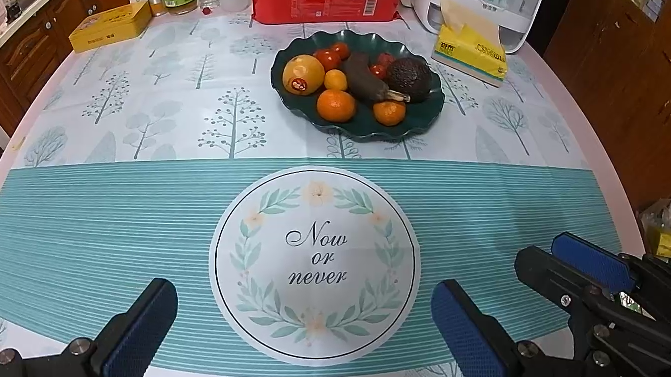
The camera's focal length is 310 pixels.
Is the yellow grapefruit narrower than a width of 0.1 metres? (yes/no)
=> yes
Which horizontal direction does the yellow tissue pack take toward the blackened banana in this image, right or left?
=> left
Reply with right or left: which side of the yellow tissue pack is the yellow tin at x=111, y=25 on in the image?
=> left
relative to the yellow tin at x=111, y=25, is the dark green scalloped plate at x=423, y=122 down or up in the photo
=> down
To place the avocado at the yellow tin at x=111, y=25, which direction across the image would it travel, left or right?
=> left
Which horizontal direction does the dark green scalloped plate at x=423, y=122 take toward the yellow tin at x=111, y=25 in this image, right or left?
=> left
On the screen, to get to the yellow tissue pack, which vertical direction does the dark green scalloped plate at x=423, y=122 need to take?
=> up
